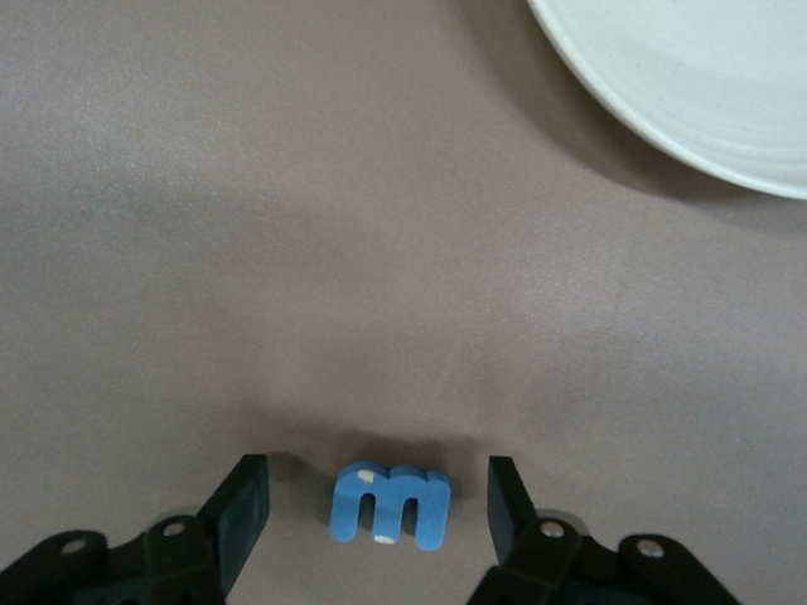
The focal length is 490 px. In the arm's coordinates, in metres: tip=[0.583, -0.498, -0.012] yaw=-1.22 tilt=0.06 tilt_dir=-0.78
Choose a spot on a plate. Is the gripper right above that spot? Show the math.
Plate: pixel (701, 76)
Where the gripper would land: (376, 492)
Offset right in the image ≈ 0.103 m
Offset up in the image ≈ 0.132 m
Image right, in the arm's axes = (cos(yaw), sin(yaw)) = (cos(-1.22), sin(-1.22)) = (0.344, -0.939)
Image up, in the arm's axes = (-sin(yaw), cos(yaw)) = (0.939, 0.344)
Move = offset right × image right + offset up × image up = 0.103 × (0.344, -0.939) + 0.132 × (0.939, 0.344) = (0.159, -0.051) m
New position = tip + move = (0.583, -0.498) + (0.159, -0.051) = (0.742, -0.549) m
Distance to move = √(0.159² + (-0.051)²) = 0.167 m
Lined up (within 0.02 m)? 0.167 ≥ 0.02, so no
